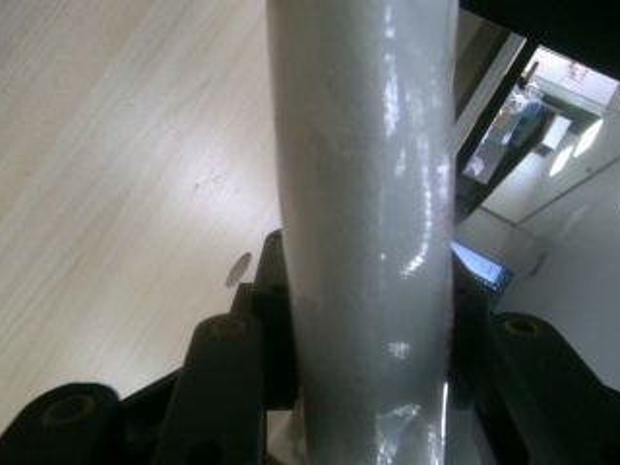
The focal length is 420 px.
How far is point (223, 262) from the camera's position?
47.2 centimetres

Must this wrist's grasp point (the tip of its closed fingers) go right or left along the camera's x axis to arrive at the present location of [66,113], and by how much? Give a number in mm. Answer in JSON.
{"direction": "left", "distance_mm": 122}

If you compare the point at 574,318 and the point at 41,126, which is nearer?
the point at 41,126

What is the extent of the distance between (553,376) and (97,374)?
1.244 feet

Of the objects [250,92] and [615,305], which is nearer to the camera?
[250,92]

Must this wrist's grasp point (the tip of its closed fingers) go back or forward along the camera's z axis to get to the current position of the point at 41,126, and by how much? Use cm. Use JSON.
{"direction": "forward", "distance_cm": 7.5}

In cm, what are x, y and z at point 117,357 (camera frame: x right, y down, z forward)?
(-17.1, 11.1, 37.3)

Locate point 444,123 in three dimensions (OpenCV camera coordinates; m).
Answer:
(0.020, -0.016, 0.063)

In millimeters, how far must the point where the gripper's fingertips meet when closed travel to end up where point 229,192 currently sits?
294

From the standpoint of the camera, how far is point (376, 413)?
2.77 inches

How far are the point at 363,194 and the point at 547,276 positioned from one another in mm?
4329

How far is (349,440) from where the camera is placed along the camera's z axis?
0.072 m

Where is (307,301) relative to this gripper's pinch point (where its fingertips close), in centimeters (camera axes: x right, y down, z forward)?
(-1.0, 0.5, -4.3)

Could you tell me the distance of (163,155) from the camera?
0.904 ft

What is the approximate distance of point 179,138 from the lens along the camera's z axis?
28.1 cm

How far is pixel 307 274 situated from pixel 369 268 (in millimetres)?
10

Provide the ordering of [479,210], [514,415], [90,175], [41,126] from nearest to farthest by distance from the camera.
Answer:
1. [514,415]
2. [41,126]
3. [90,175]
4. [479,210]

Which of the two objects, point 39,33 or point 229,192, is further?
point 229,192

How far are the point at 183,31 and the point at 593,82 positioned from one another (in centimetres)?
422.6

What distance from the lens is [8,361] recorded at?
0.823 ft

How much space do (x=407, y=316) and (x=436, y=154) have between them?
0.085ft

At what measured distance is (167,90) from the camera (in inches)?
9.69

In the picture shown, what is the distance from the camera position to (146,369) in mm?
442

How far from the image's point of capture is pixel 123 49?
203mm

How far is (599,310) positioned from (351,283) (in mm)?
3886

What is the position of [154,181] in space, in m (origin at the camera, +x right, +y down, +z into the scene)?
(-0.104, -0.034, 0.282)

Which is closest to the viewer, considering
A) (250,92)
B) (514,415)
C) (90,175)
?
(514,415)
